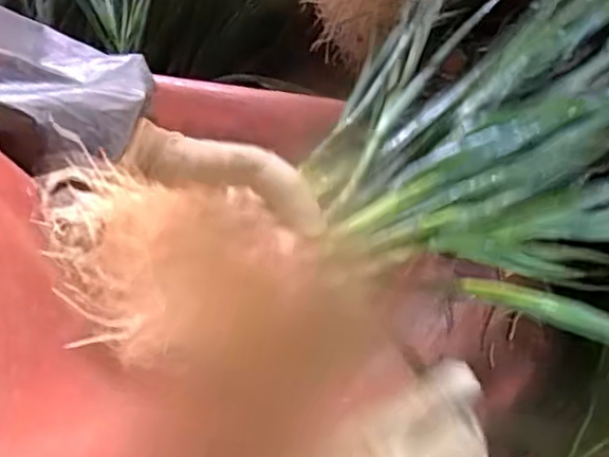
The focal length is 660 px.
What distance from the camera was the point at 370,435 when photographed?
11.13 inches

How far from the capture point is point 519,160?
0.367 meters

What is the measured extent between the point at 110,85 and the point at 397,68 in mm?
186

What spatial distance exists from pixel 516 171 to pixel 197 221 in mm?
181

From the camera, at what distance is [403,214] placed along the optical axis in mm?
335

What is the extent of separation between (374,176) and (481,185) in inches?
2.28

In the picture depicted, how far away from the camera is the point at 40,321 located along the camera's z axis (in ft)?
0.784

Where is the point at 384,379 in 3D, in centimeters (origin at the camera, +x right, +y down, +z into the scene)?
(3.8, 7.1, 30.5)

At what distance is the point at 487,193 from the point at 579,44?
147 millimetres

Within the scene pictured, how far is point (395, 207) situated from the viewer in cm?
33.6

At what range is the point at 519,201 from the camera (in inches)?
14.15

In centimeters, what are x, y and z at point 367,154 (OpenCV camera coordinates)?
(3.7, -4.2, 38.1)

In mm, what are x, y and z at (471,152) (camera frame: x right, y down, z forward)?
(92, -41, 358)

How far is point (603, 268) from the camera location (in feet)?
1.487

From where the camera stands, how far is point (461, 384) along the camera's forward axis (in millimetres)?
304

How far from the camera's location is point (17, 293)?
9.05 inches

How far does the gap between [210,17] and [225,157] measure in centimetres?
44.5

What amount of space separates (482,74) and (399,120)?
60 mm
